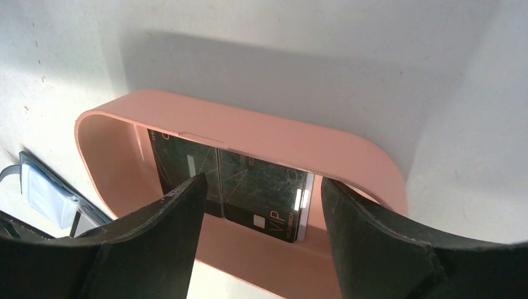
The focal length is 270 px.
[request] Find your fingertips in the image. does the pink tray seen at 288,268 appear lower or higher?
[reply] lower
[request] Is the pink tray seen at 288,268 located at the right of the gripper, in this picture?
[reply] yep
